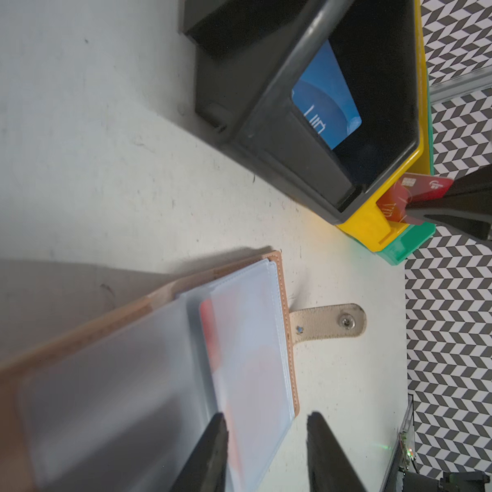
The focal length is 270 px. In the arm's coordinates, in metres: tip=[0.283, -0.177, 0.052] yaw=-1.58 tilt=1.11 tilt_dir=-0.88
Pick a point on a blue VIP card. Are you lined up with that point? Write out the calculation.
Blue VIP card: pixel (324, 101)
Spot straight below the gripper: (191, 402)
Error right in the picture ≈ 0.040 m
Error up in the picture ≈ 0.132 m
Picture right, in the arm's axes = (cos(yaw), sin(yaw)) = (cos(-1.58), sin(-1.58)) = (-0.009, -1.000)
Picture up, in the arm's axes = (-sin(yaw), cos(yaw)) = (1.000, -0.009)
Move = error right · picture right + error up · picture up = 0.040 · (-0.009, -1.000) + 0.132 · (1.000, -0.009) = (0.132, -0.041) m
Target = tip + move = (0.283, -0.177) + (0.132, -0.041) = (0.415, -0.218) m
Distance to move = √(0.132² + (-0.041)²) = 0.138 m
Lined up (within 0.02 m)? 0.138 ≥ 0.02, so no
